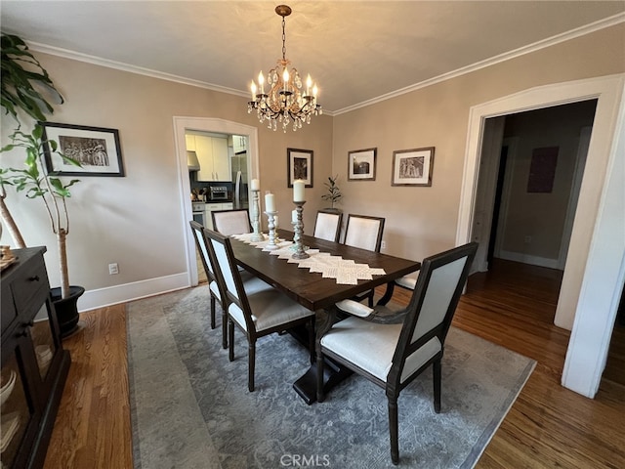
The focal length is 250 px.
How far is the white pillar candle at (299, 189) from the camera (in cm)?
177.8
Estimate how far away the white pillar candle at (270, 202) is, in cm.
206.6
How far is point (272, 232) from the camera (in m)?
2.25
